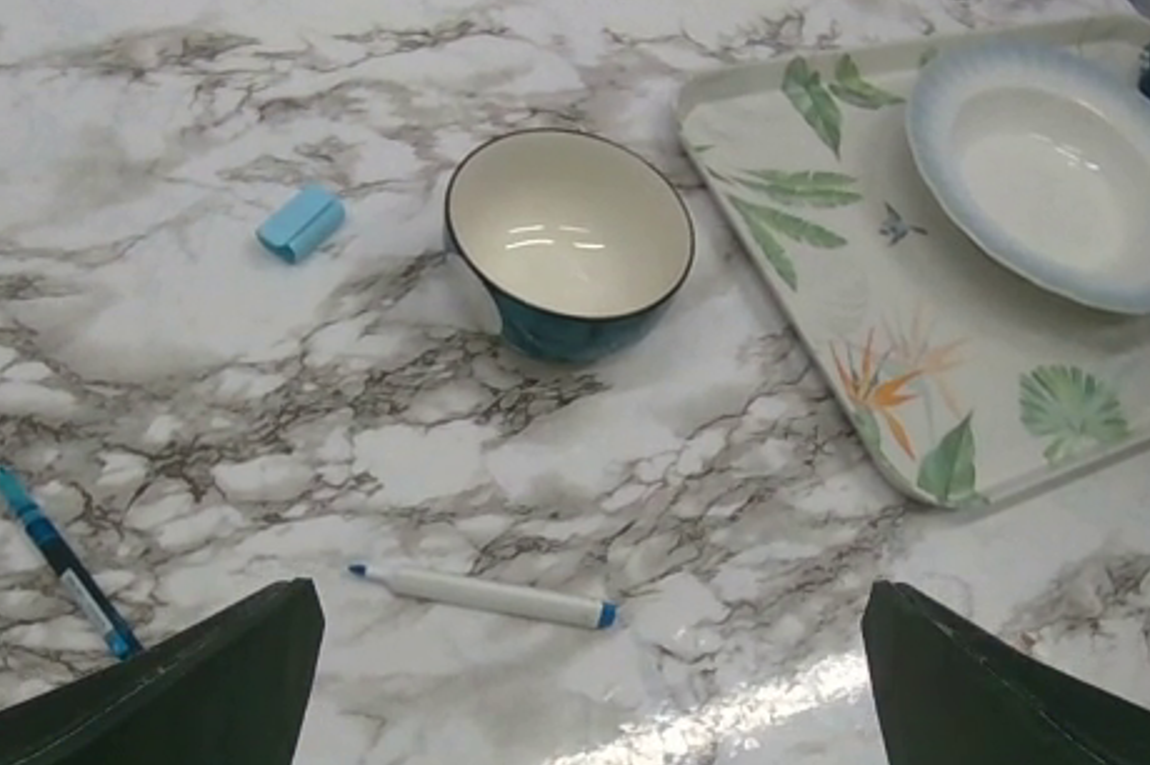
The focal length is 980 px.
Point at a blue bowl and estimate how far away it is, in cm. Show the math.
Location: (568, 243)
Endpoints: (486, 287), (664, 177)
Apparent span = sqrt((664 - 486)**2 + (287 - 177)**2) = 209 px
Physical span ~ 10.1 cm
Distance = focal length * physical span / apparent span = 980 * 10.1 / 209 = 47.4 cm
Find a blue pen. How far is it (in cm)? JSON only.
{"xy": [61, 556], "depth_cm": 37.7}
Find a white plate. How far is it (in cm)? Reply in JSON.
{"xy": [1063, 171], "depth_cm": 61.5}
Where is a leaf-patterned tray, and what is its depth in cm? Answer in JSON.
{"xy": [828, 253], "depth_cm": 55.2}
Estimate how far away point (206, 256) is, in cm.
46.1
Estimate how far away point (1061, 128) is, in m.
0.619
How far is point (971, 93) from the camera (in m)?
0.597
